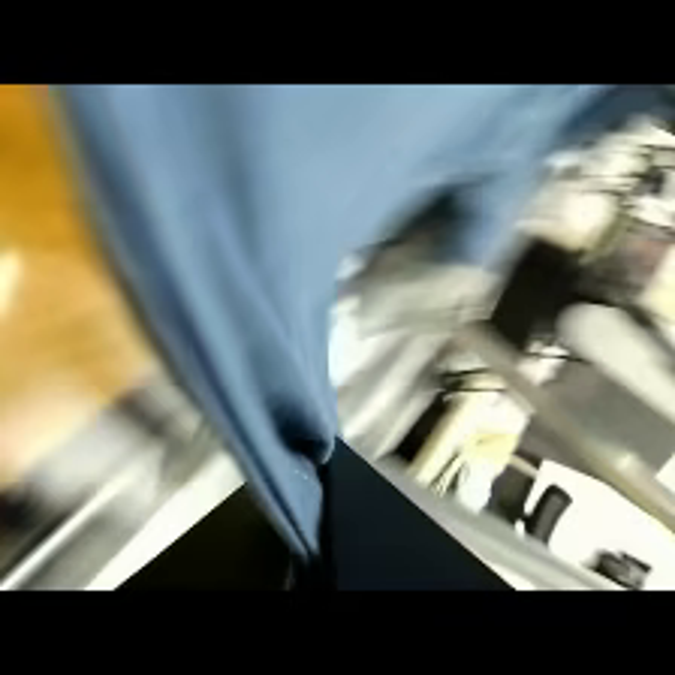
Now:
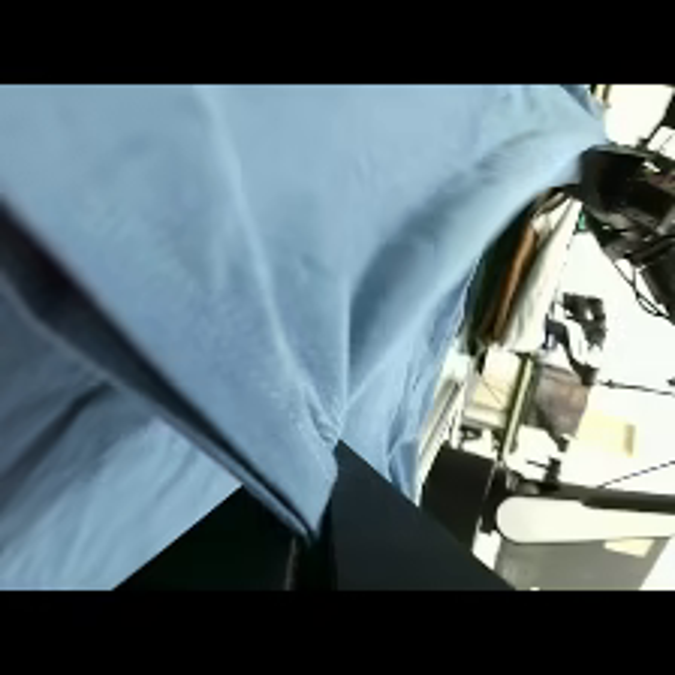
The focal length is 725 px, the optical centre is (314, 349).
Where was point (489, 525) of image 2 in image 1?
[545, 327]
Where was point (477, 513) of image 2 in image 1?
[533, 311]
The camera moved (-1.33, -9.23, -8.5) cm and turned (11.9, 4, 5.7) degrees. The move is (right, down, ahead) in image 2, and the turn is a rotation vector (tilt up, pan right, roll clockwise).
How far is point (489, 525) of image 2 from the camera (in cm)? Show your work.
In image 1: (545, 327)
Lens distortion: small
Corrected for the turn = (545, 327) rotated by (-11.9, -4, -5.7) degrees = (497, 457)
Shift in y = 457 − 525 = -68 px
Pixels from centre = 457 − 349 = 108 px
Depth = (focal length × move down − pixels from centre × move ahead) / shift = (725 × (-9.23) − 108 × (-8.5)) / (-68) = (-6691.75 − (-918)) / (-68) = -5773.75 / (-68) = 84.9 cm
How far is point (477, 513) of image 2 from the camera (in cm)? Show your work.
In image 1: (533, 311)
Lens distortion: small
Corrected for the turn = (533, 311) rotated by (-11.9, -4, -5.7) degrees = (483, 443)
Shift in y = 443 − 513 = -70 px
Pixels from centre = 443 − 349 = 94 px
Depth = (focal length × move down − pixels from centre × move ahead) / shift = (725 × (-9.23) − 94 × (-8.5)) / (-70) = (-6691.75 − (-799)) / (-70) = -5892.75 / (-70) = 84.2 cm
